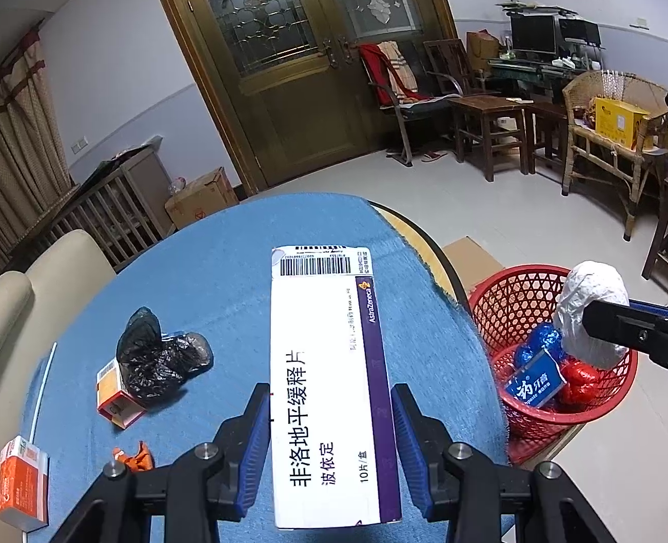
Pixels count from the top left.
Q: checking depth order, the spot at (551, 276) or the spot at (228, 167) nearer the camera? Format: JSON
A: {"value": "spot at (551, 276)"}
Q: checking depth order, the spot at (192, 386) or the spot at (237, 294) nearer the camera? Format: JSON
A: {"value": "spot at (192, 386)"}
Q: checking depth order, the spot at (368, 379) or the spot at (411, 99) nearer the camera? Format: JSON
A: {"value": "spot at (368, 379)"}
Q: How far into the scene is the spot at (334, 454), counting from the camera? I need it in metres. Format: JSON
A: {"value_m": 0.093}
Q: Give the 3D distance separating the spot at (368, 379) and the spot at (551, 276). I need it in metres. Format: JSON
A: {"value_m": 0.410}
